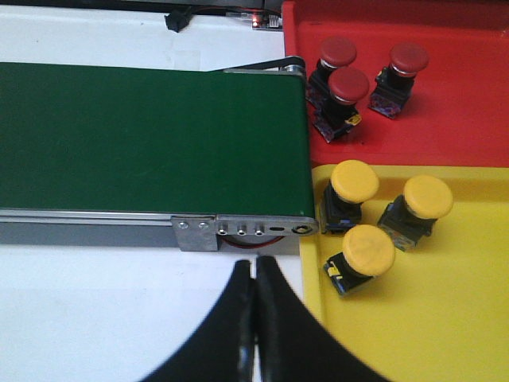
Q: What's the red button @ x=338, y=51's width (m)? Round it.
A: 0.03 m
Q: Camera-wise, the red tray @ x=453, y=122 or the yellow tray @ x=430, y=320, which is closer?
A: the yellow tray
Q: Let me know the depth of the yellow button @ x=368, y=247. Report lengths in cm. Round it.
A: 28 cm
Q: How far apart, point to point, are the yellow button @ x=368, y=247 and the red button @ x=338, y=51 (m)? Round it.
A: 0.20 m
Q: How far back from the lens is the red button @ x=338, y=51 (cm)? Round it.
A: 38 cm
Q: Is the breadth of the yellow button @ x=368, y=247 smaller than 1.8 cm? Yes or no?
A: no
